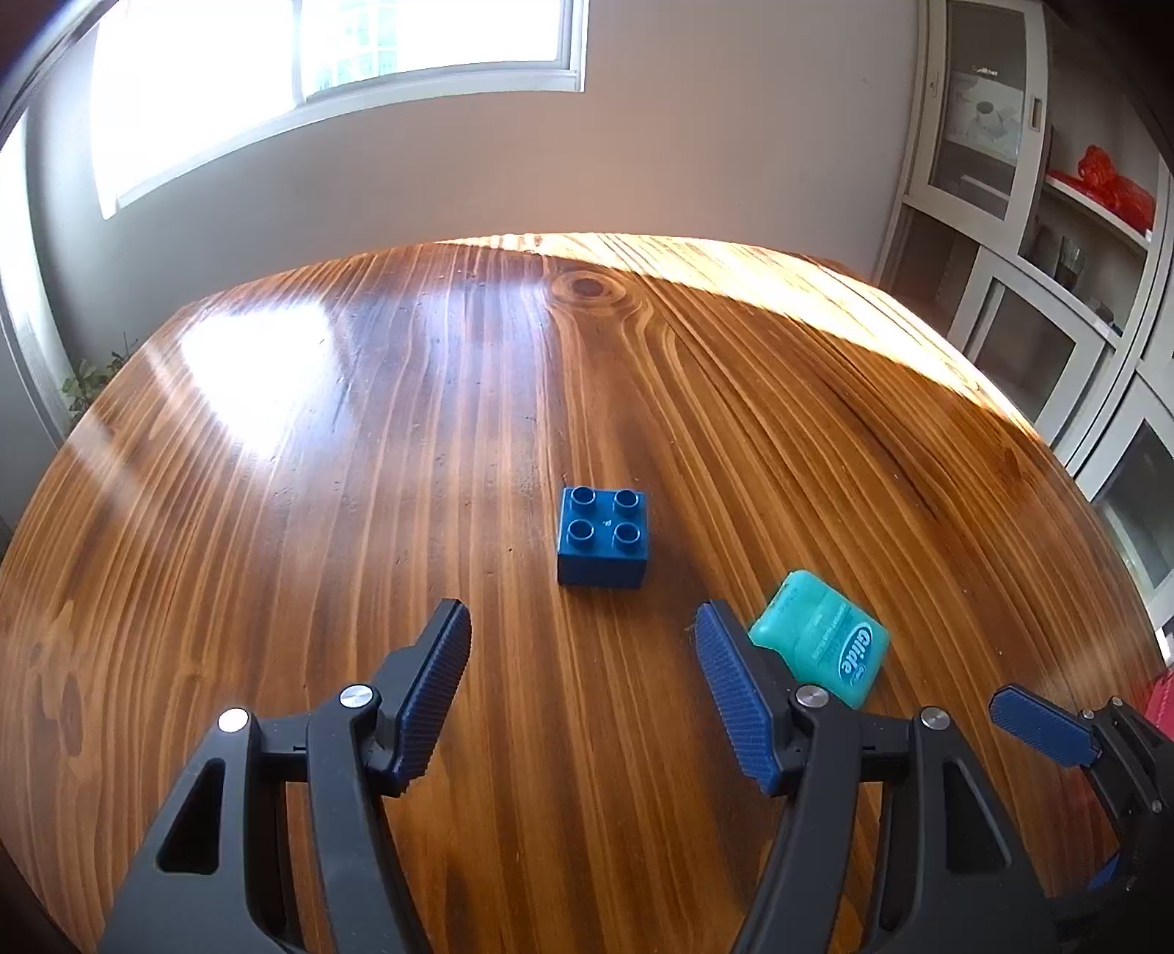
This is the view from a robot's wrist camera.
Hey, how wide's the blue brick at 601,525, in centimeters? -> Approximately 3.1 centimeters.
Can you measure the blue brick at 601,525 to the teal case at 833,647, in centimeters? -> Approximately 9.4 centimeters.
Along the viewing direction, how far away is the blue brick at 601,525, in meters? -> Approximately 0.159 meters.
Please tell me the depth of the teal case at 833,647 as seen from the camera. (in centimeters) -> Approximately 12.9 centimeters.
